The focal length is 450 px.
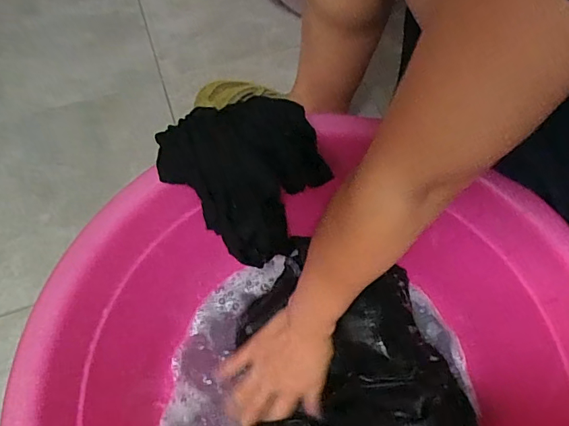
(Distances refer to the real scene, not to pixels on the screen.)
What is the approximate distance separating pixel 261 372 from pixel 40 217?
37.6 centimetres

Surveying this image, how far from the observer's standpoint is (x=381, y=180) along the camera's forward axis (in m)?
0.297

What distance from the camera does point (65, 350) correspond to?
1.175ft

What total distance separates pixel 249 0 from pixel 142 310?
553mm

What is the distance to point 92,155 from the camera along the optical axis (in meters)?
0.661

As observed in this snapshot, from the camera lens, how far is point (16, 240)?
603mm

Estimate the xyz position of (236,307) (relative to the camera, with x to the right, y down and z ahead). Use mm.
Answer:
(-58, 115, 547)

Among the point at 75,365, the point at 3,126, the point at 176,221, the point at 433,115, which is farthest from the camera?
the point at 3,126

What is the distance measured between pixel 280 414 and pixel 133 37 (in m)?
0.626

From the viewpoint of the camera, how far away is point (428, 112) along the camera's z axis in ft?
0.837

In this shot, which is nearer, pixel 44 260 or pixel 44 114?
pixel 44 260

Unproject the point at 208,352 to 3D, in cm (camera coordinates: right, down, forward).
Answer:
(-8.9, 16.4, 53.0)

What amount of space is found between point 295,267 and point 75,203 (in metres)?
0.326

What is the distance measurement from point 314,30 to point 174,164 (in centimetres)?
19.2

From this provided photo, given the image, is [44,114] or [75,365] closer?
[75,365]

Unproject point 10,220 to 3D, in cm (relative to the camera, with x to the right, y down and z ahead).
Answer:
(-37.5, 1.1, 61.8)

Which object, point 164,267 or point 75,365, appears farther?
point 164,267

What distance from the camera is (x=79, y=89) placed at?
720 mm

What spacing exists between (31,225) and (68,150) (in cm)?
12.3

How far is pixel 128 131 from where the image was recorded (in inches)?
26.87

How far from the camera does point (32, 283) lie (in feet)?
1.909

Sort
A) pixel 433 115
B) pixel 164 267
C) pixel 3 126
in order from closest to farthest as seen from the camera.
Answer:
pixel 433 115, pixel 164 267, pixel 3 126

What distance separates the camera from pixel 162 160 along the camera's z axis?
0.392m
